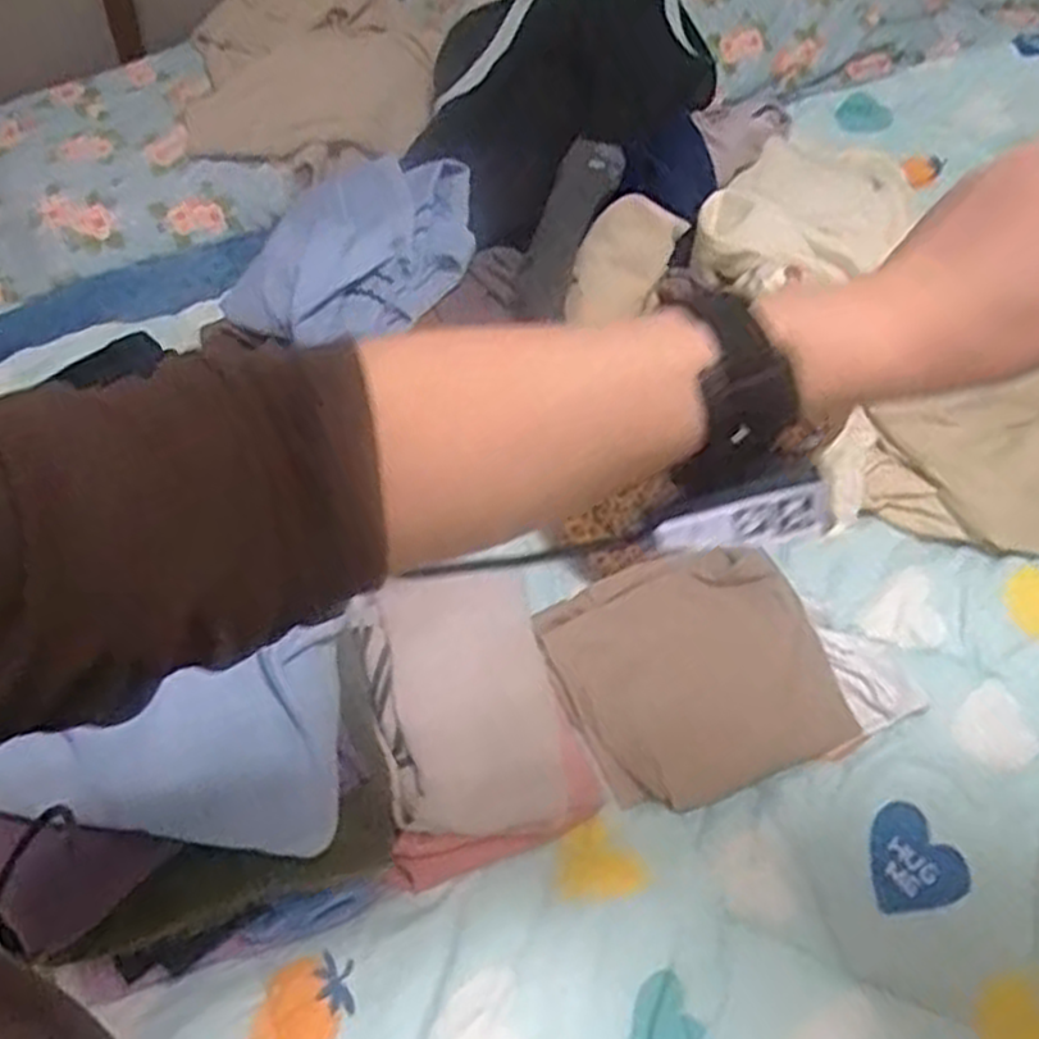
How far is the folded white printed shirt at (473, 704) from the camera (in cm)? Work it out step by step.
Edge pixels: (439, 577), (497, 835)
Real size: about 23.8 cm
Size in pixels = sqrt((497 - 439)^2 + (835 - 577)^2) = 264 px
Focal length: about 980 px
Depth = focal length * real size / size in pixels = 980 * 23.8 / 264 = 88.3 cm
